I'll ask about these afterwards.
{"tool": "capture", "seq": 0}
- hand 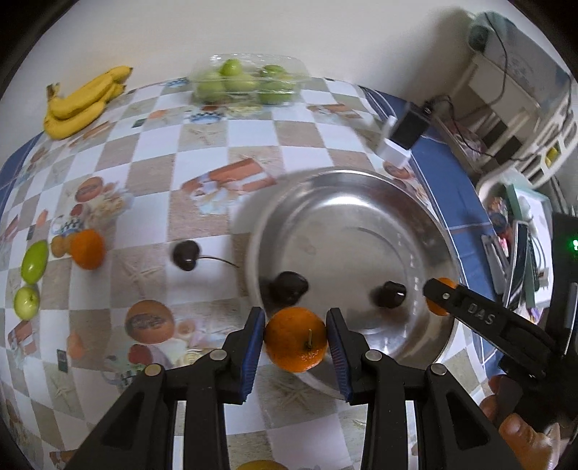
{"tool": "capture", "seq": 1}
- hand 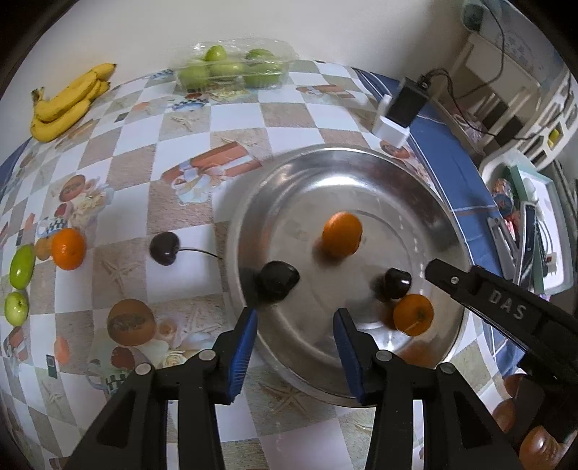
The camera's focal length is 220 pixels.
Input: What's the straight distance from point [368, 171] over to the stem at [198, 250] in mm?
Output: 184
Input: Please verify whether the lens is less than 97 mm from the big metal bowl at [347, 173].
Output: no
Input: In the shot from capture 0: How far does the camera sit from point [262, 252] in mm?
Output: 180
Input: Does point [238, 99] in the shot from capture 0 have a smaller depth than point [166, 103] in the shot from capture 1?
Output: no
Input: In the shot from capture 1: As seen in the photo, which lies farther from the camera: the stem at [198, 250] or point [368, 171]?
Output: point [368, 171]
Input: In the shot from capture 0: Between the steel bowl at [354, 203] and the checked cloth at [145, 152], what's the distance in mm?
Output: 276
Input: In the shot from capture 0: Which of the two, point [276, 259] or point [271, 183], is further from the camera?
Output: point [271, 183]
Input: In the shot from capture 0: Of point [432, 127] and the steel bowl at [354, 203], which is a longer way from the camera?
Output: point [432, 127]
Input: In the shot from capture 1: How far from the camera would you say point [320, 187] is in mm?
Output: 210
